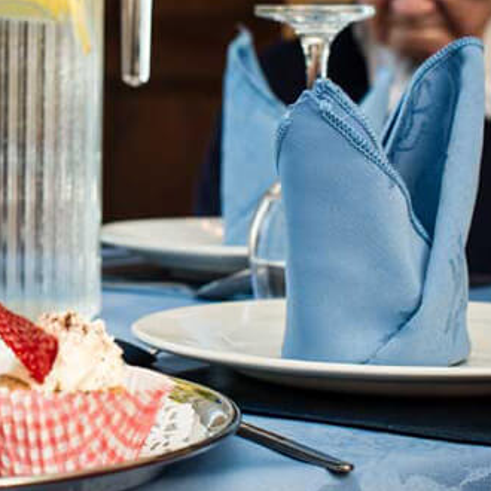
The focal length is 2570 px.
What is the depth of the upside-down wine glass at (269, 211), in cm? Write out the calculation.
Edges: (293, 4), (284, 296)
Real size across the line of sight ≈ 18.1 cm
Size in pixels = sqrt((293 - 284)^2 + (296 - 4)^2) = 292 px
Distance from the camera = focal length * real size / size in pixels = 2570 * 18.1 / 292 = 159.3 cm
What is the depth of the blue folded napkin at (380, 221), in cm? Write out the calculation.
Edges: (457, 40), (457, 365)
Real size across the line of sight ≈ 17.6 cm
Size in pixels = 365 - 40 = 325 px
Distance from the camera = focal length * real size / size in pixels = 2570 * 17.6 / 325 = 139.2 cm
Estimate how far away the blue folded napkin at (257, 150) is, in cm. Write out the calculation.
Edges: (245, 30), (245, 245)
Real size across the line of sight ≈ 16.1 cm
Size in pixels = 245 - 30 = 215 px
Distance from the camera = focal length * real size / size in pixels = 2570 * 16.1 / 215 = 192.5 cm
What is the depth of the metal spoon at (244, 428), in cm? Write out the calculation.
Edges: (114, 339), (347, 475)
Real size across the line of sight ≈ 12.9 cm
Size in pixels = sqrt((347 - 114)^2 + (475 - 339)^2) = 270 px
Distance from the camera = focal length * real size / size in pixels = 2570 * 12.9 / 270 = 122.8 cm
